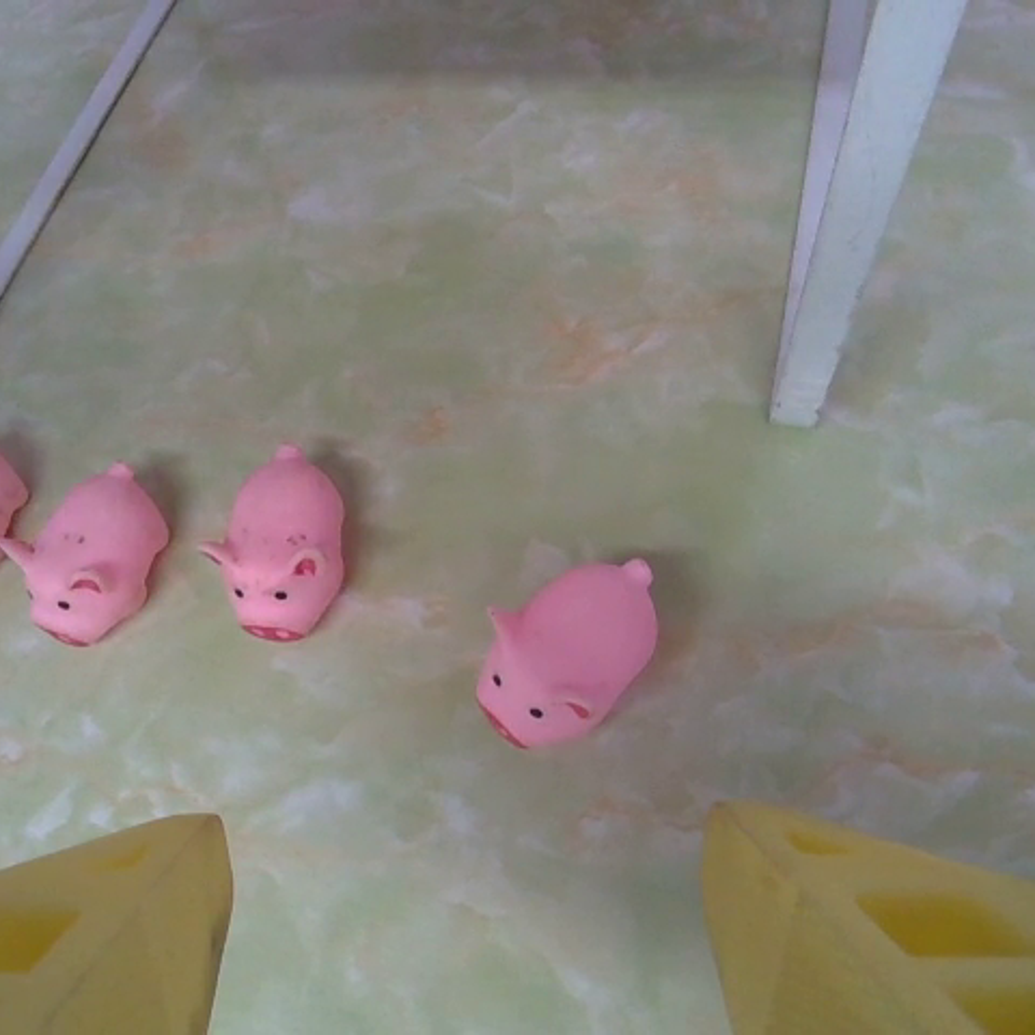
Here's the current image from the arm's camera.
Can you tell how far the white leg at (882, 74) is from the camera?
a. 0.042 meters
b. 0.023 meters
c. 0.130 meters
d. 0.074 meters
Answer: c.
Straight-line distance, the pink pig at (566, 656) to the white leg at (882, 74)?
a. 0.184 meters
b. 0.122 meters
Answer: b.
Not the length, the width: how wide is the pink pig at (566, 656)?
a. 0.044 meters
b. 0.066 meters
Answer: a.
